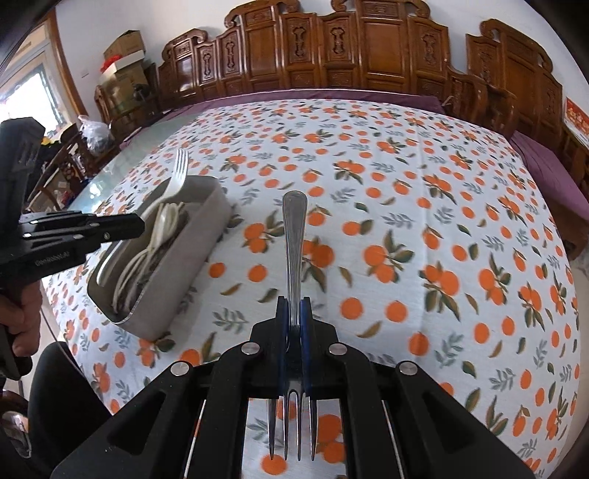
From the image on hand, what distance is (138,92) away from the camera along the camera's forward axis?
3.795 ft

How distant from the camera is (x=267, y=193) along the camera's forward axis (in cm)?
31.1

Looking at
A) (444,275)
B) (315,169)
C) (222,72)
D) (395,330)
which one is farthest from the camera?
(222,72)

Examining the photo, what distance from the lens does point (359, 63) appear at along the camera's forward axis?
851mm

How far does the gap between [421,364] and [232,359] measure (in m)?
0.163

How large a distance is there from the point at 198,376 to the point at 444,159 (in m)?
0.436

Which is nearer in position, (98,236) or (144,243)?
(98,236)

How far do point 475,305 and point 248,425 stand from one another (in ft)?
0.780

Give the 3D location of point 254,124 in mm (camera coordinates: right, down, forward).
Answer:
(-95, -302, 489)

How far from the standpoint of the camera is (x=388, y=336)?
0.173 m

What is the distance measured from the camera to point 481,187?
0.260 m

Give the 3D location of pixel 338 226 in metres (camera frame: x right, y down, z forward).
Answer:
(0.051, -0.026, 0.255)

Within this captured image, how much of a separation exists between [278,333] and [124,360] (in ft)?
0.772

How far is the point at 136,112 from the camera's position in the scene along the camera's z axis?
1262mm

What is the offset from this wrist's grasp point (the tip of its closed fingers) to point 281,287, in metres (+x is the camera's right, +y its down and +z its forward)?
(-0.012, 0.002, 0.091)

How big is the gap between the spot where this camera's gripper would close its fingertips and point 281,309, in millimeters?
23

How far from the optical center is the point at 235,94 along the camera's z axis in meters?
1.231

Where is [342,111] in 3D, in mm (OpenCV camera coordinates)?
(118, -331, 470)

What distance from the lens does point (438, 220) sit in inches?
9.33

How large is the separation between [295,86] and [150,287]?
133.0 centimetres

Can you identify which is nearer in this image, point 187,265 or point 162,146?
point 187,265

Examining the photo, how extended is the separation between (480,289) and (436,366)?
0.324 ft

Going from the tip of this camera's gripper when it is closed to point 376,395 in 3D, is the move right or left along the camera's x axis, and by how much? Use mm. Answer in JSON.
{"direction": "right", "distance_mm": 24}

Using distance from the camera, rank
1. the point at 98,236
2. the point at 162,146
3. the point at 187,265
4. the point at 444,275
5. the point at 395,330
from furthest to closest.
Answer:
the point at 162,146, the point at 187,265, the point at 444,275, the point at 395,330, the point at 98,236

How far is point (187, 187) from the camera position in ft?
0.988

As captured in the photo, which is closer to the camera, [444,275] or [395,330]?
[395,330]

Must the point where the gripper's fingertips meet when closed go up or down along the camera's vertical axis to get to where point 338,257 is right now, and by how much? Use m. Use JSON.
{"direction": "up", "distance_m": 0.028}
